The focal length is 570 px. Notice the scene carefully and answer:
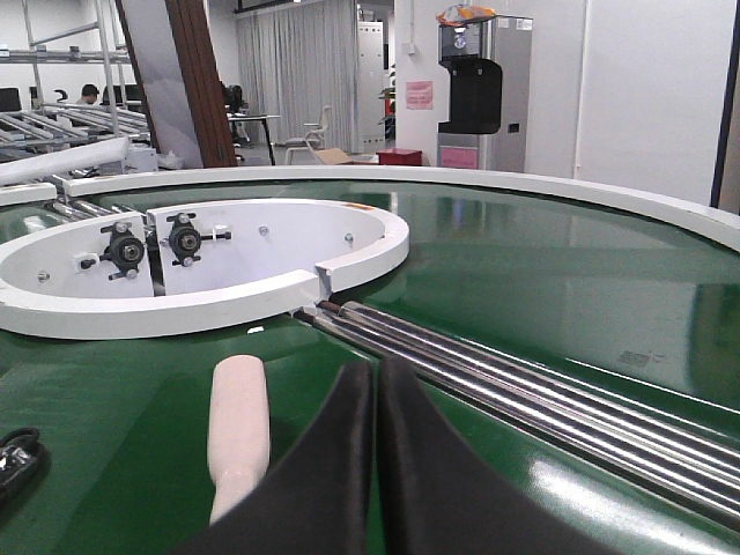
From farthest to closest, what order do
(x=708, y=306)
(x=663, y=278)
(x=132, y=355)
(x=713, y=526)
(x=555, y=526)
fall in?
1. (x=663, y=278)
2. (x=708, y=306)
3. (x=132, y=355)
4. (x=713, y=526)
5. (x=555, y=526)

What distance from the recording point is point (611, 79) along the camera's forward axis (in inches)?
129.27

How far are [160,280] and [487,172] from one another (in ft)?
2.769

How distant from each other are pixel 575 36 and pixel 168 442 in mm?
3533

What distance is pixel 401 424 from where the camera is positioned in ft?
0.299

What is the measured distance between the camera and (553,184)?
1.334 metres

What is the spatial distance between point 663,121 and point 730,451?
317.1 cm

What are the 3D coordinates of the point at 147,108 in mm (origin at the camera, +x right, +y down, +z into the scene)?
(-890, -598, 2295)

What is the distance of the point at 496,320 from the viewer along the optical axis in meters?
0.643

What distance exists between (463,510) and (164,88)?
7.500 ft

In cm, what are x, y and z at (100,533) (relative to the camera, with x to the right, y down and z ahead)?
(-16.5, 16.9, 35.1)

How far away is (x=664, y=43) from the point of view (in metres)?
3.050

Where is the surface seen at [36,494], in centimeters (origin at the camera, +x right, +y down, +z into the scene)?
(-22.5, 16.0, 38.7)

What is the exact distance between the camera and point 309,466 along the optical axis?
0.271ft

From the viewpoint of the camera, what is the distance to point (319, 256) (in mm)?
1128

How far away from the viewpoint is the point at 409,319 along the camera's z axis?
0.659 metres

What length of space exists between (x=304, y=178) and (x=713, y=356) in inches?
51.26

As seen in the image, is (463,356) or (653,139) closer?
(463,356)

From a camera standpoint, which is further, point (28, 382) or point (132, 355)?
point (132, 355)

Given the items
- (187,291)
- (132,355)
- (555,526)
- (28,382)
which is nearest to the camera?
(555,526)

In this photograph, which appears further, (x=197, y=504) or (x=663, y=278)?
(x=663, y=278)

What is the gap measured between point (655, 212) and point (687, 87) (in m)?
2.385

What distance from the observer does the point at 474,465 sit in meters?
0.082
